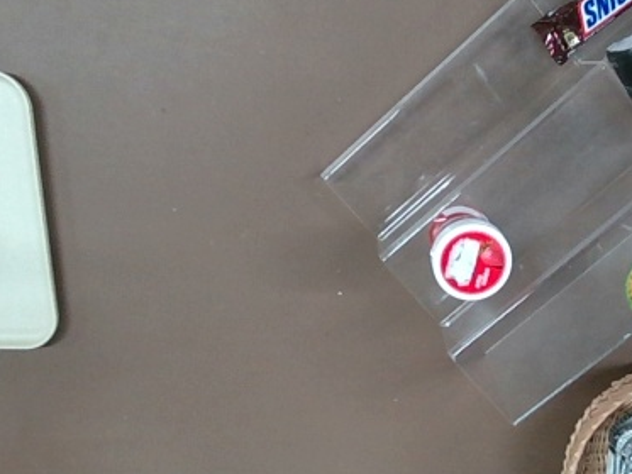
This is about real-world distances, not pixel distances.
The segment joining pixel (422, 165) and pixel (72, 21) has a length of 32 cm.
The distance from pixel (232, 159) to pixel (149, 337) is 19 cm.
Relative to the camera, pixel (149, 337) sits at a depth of 65 cm.
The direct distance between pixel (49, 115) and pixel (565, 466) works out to 56 cm.
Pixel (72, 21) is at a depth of 59 cm.
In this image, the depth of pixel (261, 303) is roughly 63 cm.
